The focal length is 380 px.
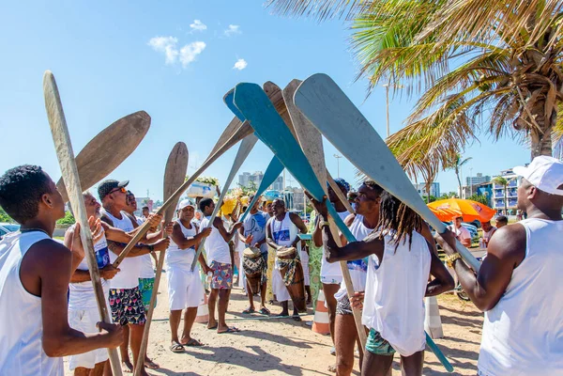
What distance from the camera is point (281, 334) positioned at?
5.39m

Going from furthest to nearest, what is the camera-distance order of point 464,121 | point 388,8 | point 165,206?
point 464,121, point 388,8, point 165,206

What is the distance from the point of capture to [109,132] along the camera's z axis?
2.96 meters

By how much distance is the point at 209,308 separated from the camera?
5.64m

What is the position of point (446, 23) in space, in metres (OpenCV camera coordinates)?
(1.98, -1.98, 4.55)

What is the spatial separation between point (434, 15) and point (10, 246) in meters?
4.70

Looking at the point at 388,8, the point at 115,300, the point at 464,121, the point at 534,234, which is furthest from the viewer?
the point at 464,121

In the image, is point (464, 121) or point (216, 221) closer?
point (216, 221)

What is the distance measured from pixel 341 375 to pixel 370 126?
2.10 metres

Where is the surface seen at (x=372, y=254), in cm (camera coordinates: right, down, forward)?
(55, 40, 231)

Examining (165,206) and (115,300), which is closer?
(165,206)

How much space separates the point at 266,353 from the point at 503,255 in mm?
3586

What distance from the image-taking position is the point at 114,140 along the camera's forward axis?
2979 mm

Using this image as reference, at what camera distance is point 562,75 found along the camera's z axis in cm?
550

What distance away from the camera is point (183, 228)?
4.80m

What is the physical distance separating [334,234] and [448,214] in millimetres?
11885

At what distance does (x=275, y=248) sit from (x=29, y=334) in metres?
4.69

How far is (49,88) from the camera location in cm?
232

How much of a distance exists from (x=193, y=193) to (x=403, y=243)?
19.2 ft

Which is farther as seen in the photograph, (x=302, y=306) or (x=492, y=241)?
(x=302, y=306)

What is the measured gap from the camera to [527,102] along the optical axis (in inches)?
226

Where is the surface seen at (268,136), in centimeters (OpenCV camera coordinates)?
(-8, -33, 244)

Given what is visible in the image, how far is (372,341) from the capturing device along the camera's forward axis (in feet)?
7.55
